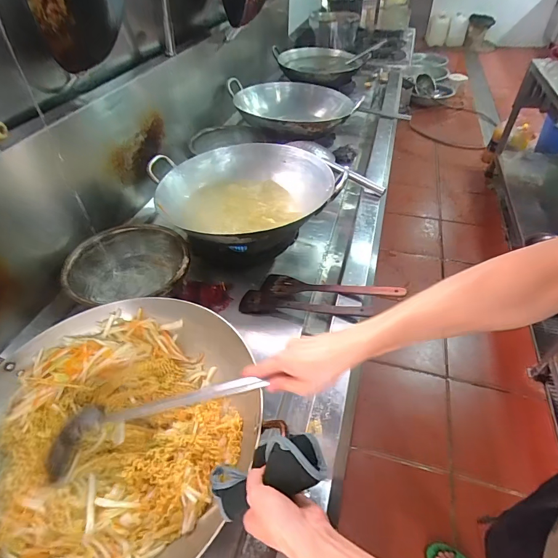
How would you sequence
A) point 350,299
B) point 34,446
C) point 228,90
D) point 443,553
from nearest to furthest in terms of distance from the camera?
point 34,446
point 350,299
point 443,553
point 228,90

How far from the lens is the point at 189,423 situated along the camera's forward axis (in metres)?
0.60

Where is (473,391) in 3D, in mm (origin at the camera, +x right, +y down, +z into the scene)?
(870, 503, 1561)

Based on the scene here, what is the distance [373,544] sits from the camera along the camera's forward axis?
1.15 meters

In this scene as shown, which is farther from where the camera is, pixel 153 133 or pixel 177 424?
pixel 153 133

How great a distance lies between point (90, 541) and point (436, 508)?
117.6cm

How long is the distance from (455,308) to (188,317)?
497 millimetres

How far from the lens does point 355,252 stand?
1.11 metres

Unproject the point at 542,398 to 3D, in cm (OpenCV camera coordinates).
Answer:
(114.6, 51.8, 151.5)

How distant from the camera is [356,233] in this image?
41.95 inches

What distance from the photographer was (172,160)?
111.1cm

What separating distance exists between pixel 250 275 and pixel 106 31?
0.66 m

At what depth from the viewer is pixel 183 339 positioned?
0.72 m

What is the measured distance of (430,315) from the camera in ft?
1.29

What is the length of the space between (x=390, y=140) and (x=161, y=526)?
150.6 cm

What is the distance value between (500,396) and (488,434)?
0.570 ft

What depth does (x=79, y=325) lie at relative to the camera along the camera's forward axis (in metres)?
0.70

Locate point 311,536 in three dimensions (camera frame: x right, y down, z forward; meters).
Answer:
(0.033, 0.264, 0.357)

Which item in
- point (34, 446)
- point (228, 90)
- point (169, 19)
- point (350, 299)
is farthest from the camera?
point (228, 90)

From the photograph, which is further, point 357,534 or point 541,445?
point 541,445

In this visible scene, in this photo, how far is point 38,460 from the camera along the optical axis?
55.2 cm

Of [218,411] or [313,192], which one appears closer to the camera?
[218,411]

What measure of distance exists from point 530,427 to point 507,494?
0.42 m
